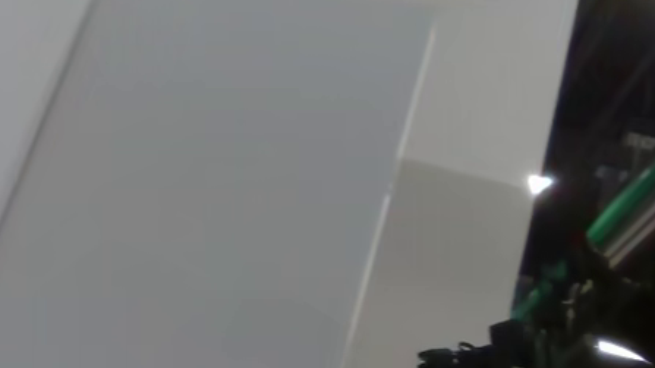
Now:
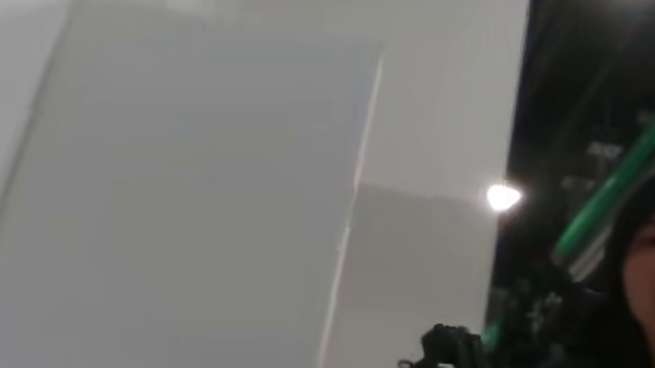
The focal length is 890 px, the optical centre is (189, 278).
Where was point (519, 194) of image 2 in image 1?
[551, 180]
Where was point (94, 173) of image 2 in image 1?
[129, 128]
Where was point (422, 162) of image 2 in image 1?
[460, 140]
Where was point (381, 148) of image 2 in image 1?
[419, 124]
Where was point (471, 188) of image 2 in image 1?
[513, 170]
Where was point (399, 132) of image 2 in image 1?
[438, 109]
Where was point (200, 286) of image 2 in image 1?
[231, 251]
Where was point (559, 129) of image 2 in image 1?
[597, 117]
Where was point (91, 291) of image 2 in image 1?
[119, 249]
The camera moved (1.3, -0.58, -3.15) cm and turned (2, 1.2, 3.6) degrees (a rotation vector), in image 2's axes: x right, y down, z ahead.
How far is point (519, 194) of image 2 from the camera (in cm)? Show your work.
Same point in image 1: (551, 180)
Lens distortion: small
Without the rotation = (551, 180) rotated by (-2, -1.2, -3.6) degrees = (522, 190)
Disparity in y = 190 - 194 = -4 px, too small to triangulate
Depth ≈ 629.8 cm
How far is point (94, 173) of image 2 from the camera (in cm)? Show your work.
Same point in image 1: (129, 128)
Lens distortion: small
Without the rotation = (129, 128) rotated by (-2, -1.2, -3.6) degrees = (102, 164)
Disparity in y = 164 - 173 = -9 px, too small to triangulate
Depth ≈ 103.1 cm
